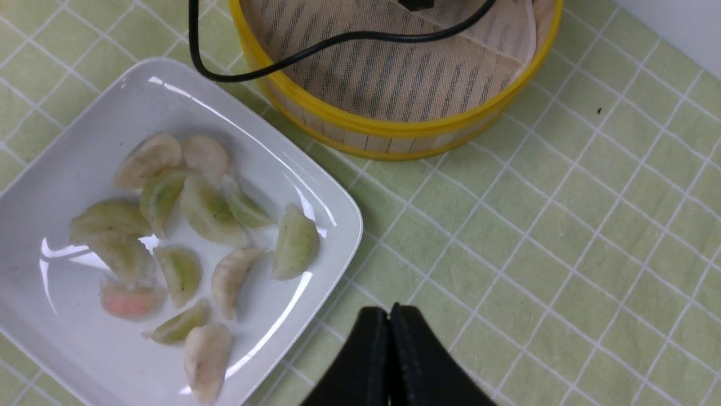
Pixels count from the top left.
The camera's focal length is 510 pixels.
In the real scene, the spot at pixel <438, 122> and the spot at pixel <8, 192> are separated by 32.3 centimetres, point to point.
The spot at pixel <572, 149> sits 45.0 centimetres from the camera.
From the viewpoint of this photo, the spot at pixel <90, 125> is 40.4 centimetres away.
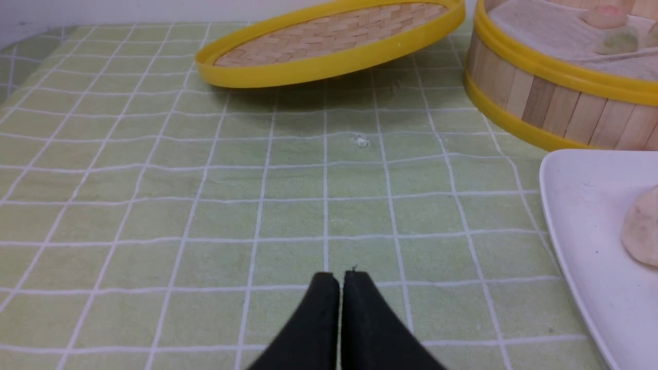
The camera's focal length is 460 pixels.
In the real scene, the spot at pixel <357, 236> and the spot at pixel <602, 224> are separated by 16.4 centimetres, point to point.
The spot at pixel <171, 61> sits 51.1 centimetres from the camera.
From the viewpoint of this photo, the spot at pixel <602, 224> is 31.2 centimetres away.
